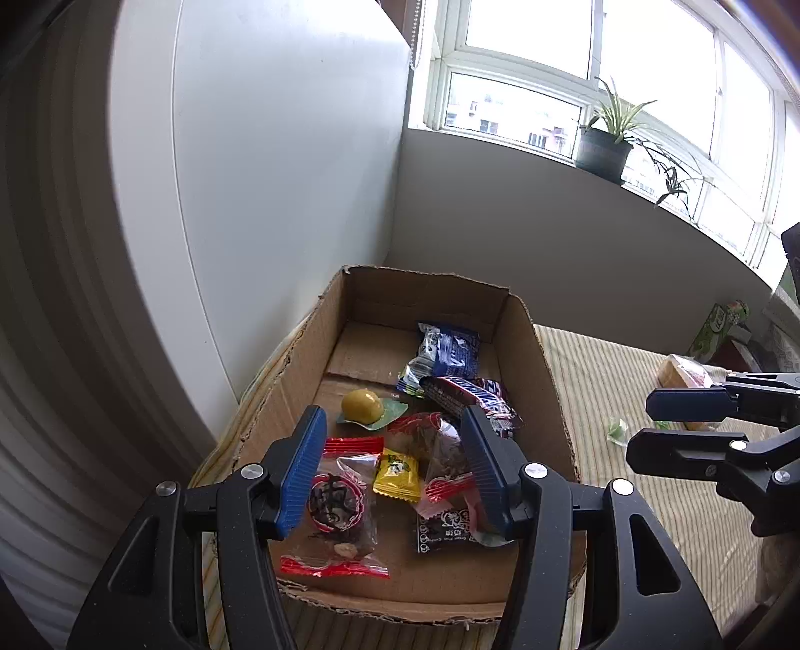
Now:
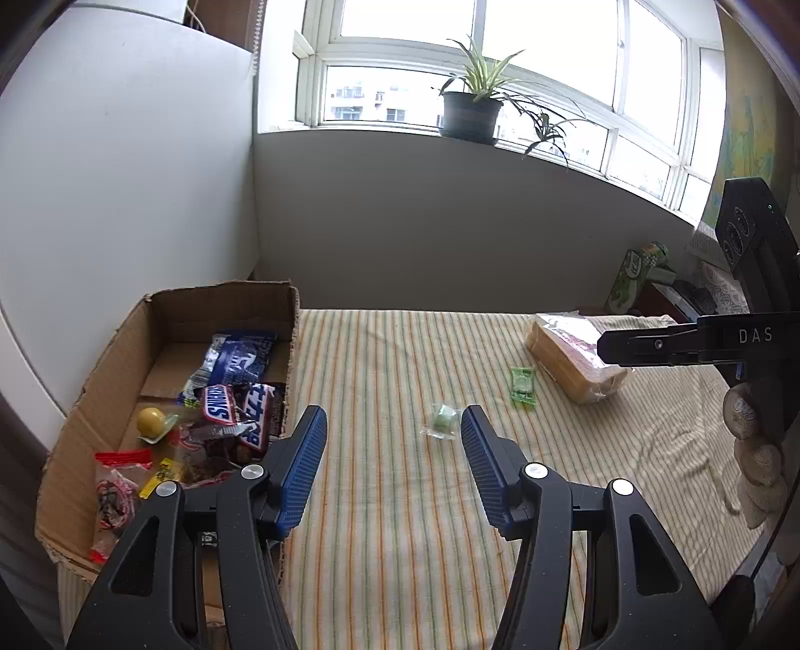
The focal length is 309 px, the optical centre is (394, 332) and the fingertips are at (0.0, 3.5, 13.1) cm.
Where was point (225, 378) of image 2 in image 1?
[448, 370]
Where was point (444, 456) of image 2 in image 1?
[618, 460]
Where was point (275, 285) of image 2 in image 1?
[495, 288]
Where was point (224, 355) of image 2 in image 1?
[443, 347]
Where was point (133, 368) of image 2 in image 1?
[326, 342]
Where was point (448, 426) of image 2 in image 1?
[622, 436]
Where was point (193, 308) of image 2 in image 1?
[397, 291]
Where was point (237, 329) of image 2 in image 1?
[441, 322]
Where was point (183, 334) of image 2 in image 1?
[372, 315]
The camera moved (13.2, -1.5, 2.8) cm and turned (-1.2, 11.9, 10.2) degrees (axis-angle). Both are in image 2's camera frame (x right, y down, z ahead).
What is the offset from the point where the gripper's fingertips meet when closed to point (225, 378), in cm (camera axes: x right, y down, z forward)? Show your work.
In image 1: (448, 370)
Lens distortion: too large to triangulate
Depth ≈ 21.8 cm
Right of the camera ≈ -13.5 cm
Down from the camera ≈ 3.7 cm
Offset = (right, down, depth) - fingertips = (-13.5, 3.7, 21.8) - (0.0, 3.5, 13.1) = (-13.5, 0.2, 8.7) cm
Between the fingers? no
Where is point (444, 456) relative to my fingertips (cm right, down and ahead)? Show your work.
In image 1: (618, 460)
Lens distortion: too large to triangulate
Depth ≈ 21.2 cm
Right of the camera ≈ 3.7 cm
Down from the camera ≈ 9.1 cm
Offset = (right, down, depth) - fingertips = (3.7, 9.1, 21.2) - (0.0, 3.5, 13.1) = (3.7, 5.6, 8.1) cm
Between the fingers? no
